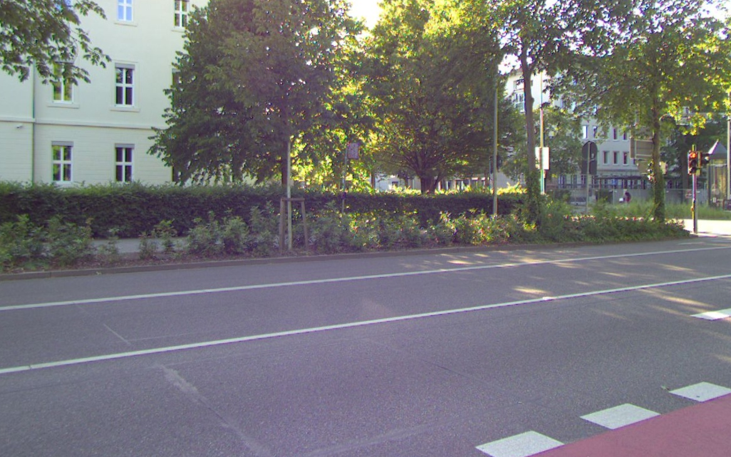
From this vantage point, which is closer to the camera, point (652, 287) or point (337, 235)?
point (652, 287)

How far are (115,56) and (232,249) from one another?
21818 mm

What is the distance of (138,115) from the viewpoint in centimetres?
3189

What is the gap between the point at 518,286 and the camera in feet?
30.3

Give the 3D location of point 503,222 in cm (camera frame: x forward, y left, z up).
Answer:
(1854, -403, 19)

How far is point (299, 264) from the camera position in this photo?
12301mm

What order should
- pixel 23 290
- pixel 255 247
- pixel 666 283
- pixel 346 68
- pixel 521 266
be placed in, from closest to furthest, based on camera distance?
pixel 23 290, pixel 666 283, pixel 521 266, pixel 255 247, pixel 346 68

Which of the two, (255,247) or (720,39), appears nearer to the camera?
(255,247)

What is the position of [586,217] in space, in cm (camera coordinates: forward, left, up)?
(2075, -720, 37)

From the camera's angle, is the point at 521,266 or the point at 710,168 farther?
the point at 710,168

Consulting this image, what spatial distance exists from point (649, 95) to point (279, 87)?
1499 centimetres

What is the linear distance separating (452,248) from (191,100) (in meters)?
12.4

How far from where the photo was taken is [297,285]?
31.0 feet

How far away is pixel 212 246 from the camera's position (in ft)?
46.2

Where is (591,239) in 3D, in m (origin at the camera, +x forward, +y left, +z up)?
(19.89, -7.03, -0.28)

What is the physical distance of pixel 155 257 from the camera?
482 inches

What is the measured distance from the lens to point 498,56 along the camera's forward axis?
68.4 ft

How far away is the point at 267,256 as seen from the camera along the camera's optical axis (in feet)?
44.3

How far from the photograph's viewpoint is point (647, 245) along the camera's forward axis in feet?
54.8

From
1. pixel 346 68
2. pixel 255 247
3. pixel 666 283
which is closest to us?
pixel 666 283

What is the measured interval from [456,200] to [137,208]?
1266cm

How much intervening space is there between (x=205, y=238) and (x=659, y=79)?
16017 mm

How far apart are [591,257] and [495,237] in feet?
15.4
